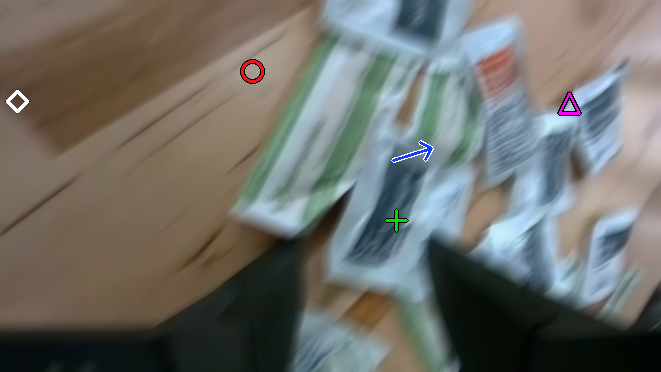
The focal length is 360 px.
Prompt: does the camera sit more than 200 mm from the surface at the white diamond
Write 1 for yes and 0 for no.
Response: 0

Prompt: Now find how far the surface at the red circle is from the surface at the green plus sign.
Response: 63 mm

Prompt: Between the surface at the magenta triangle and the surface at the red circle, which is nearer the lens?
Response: the surface at the red circle

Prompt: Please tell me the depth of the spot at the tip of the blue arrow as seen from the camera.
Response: 122 mm

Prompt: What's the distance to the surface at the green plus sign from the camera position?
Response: 117 mm

